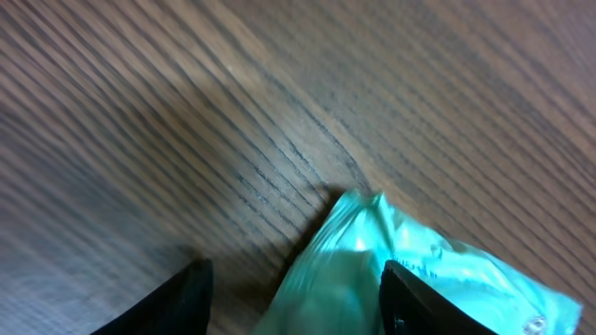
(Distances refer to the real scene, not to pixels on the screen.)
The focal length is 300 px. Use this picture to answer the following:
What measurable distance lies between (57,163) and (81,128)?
1.3 centimetres

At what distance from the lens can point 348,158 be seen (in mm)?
122

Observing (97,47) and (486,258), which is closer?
(97,47)

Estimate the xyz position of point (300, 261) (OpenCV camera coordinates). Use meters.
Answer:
(0.002, 0.034, 0.109)

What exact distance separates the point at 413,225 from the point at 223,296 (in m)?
0.076

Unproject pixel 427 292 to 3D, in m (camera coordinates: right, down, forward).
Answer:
(0.031, 0.030, 0.071)

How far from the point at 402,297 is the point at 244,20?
0.344ft

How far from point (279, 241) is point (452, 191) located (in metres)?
0.081

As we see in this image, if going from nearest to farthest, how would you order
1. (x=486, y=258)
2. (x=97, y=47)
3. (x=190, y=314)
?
1. (x=190, y=314)
2. (x=97, y=47)
3. (x=486, y=258)

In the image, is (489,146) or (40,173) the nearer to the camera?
(40,173)

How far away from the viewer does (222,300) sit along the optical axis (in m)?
0.109

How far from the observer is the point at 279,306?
0.345 feet

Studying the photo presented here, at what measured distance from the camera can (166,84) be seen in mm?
104

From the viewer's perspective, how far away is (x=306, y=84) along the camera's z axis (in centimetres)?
11.8

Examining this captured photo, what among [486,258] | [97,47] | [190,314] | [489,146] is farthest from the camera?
[489,146]

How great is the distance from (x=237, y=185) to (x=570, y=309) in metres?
0.154

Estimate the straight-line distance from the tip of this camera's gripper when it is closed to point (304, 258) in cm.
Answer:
1.4

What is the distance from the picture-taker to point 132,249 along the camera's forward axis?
4.00 inches

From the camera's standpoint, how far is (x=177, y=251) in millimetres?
105

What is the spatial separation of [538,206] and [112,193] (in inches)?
7.48

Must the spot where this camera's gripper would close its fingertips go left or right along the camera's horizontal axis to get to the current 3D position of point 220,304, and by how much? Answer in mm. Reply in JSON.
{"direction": "left", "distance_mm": 27}

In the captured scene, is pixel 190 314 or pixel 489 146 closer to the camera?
pixel 190 314

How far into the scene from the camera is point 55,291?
9.6cm

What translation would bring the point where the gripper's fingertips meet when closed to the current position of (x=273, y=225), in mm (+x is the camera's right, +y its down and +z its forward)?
(-8, -12, 20)

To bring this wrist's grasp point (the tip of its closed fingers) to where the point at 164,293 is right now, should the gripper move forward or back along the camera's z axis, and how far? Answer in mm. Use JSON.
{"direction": "back", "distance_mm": 25}

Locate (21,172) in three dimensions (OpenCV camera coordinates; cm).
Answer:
(-8.5, 0.2, 9.3)

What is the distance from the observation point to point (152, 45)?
10.3 cm
